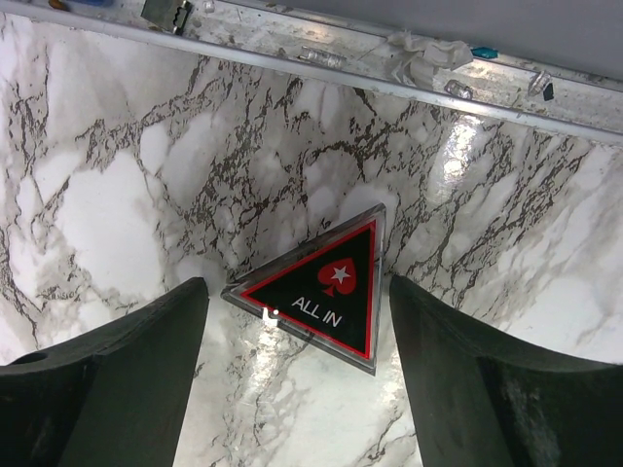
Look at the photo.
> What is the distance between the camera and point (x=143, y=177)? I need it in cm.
Approximately 13.9 cm.
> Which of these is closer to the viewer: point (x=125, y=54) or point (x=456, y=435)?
Closer: point (x=456, y=435)
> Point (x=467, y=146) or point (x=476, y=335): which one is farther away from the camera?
Point (x=467, y=146), it's more distant.
